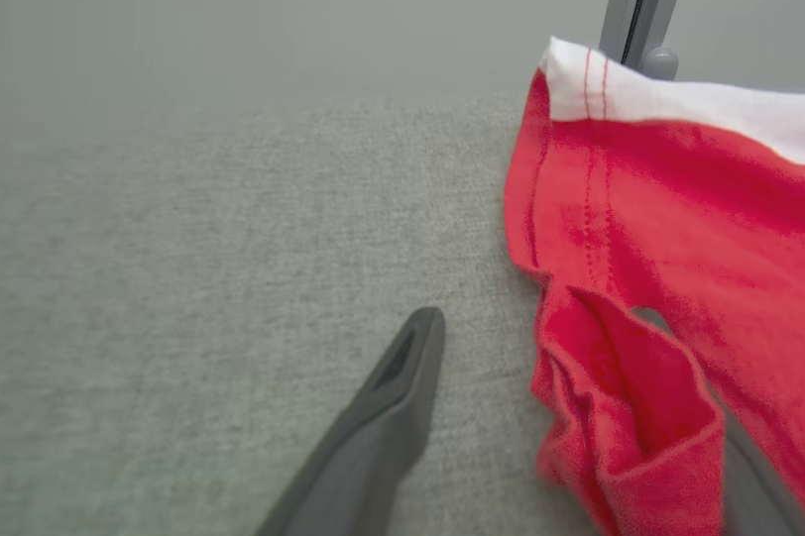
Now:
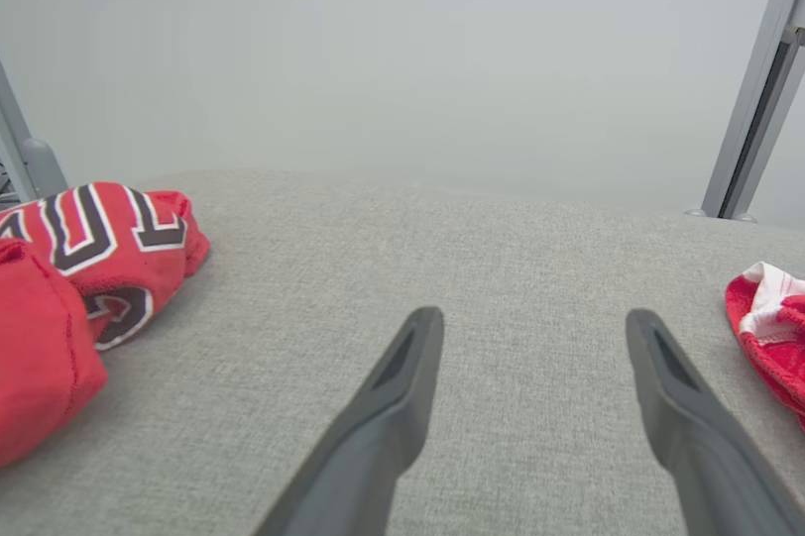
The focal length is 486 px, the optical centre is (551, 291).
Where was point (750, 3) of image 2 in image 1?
out of view
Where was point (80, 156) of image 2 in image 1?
out of view
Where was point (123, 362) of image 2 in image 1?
out of view
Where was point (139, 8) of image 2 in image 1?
out of view
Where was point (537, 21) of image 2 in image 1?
out of view
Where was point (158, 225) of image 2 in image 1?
out of view
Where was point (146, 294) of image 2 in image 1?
out of view
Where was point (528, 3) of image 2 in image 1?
out of view
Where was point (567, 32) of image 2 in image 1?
out of view
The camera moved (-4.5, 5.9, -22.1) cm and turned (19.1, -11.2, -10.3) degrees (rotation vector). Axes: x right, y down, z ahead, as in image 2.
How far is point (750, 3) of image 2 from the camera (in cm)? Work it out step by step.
Same point in image 1: out of view, so can't triangulate
Estimated depth: about 54.9 cm
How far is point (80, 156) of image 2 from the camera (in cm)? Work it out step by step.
Same point in image 1: out of view, so can't triangulate
Estimated depth: about 67.7 cm
